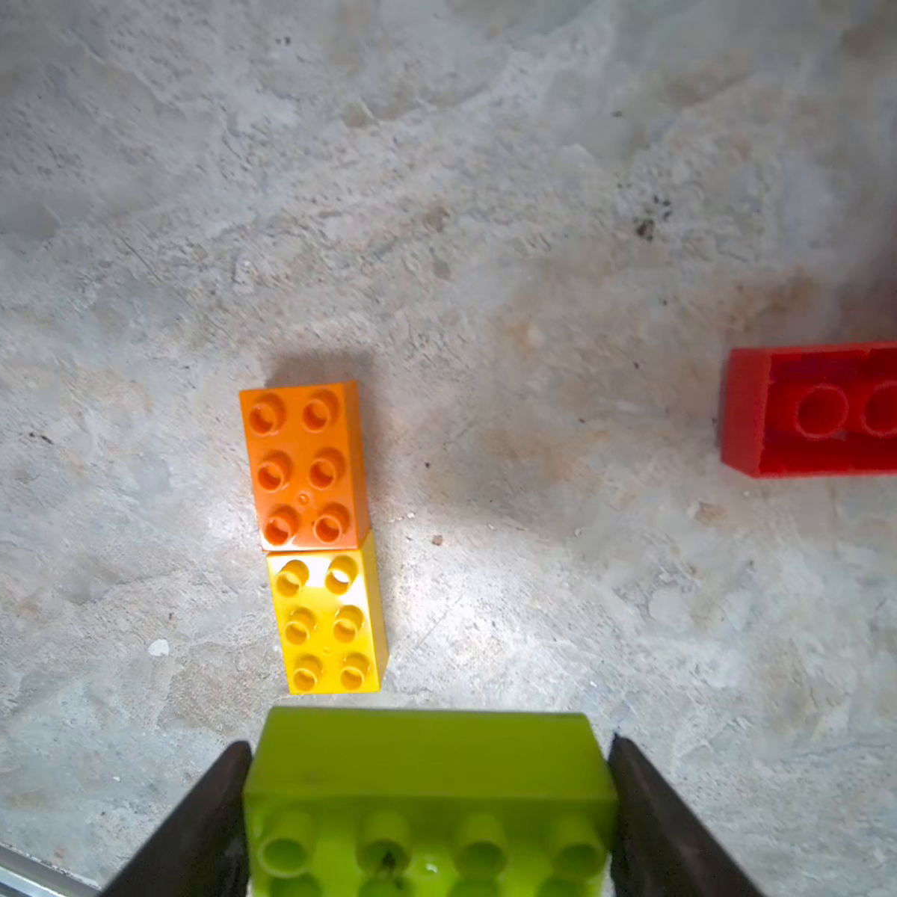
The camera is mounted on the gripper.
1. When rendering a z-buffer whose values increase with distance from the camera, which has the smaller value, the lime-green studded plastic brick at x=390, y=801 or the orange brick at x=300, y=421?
the lime-green studded plastic brick
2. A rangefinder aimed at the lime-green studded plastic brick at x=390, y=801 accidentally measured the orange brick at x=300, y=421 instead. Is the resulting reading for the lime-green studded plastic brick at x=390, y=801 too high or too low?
too high
